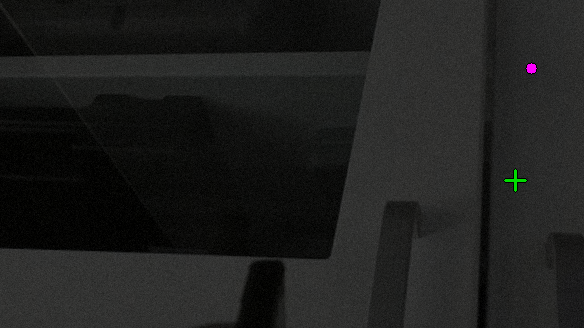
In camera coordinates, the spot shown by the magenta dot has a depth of 14 inches.
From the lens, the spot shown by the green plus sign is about 12 inches away.
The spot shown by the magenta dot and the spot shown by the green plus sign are 3 inches apart.
